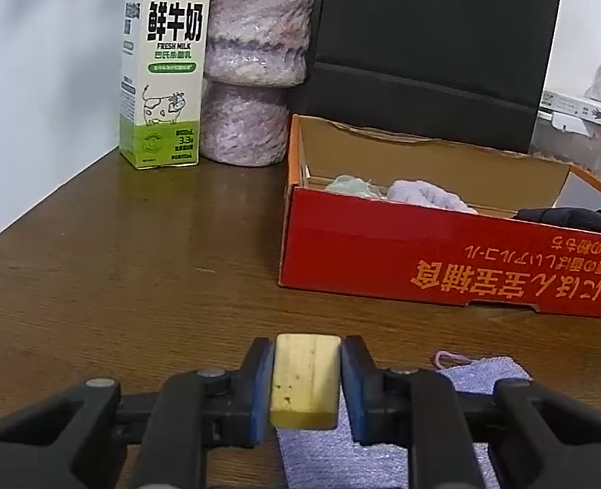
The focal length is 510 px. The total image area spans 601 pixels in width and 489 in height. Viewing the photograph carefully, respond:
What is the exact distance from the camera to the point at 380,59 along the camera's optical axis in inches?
19.54

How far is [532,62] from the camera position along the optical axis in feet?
1.56

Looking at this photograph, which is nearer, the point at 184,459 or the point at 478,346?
the point at 184,459

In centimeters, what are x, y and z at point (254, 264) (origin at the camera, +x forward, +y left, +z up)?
(35.7, 3.2, -1.4)

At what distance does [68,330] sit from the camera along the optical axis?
258mm

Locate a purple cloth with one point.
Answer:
[488,373]

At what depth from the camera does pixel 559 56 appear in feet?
1.89

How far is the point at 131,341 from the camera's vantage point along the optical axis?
0.26 m

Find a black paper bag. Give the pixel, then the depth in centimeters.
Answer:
(441, 21), 47.5 centimeters

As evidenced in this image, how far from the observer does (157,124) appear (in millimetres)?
490

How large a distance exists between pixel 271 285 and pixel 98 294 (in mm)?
113

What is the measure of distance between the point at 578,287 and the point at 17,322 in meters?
0.37

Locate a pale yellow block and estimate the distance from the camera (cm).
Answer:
[304, 369], 12.7 cm

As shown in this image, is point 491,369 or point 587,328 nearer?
point 491,369

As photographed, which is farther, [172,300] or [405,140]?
[405,140]

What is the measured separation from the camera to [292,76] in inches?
20.09

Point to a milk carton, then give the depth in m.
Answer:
[164, 55], 0.462 m

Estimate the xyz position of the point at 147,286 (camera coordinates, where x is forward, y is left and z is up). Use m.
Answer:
(0.312, 0.096, -0.027)

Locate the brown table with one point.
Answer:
[72, 301]

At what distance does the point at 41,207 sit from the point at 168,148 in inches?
6.33

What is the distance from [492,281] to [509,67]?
27.7 centimetres

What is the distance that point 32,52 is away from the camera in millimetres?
617
